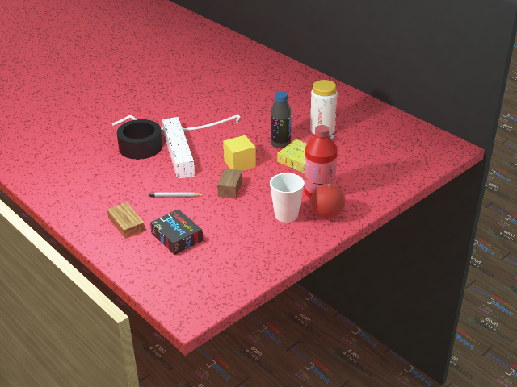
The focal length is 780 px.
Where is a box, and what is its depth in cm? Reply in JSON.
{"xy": [178, 147], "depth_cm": 181.6}
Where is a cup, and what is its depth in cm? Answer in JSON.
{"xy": [286, 196], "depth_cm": 160.8}
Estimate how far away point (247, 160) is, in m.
1.807
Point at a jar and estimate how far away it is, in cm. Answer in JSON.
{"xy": [323, 105], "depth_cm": 187.1}
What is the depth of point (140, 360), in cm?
247.5
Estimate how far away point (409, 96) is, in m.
1.986
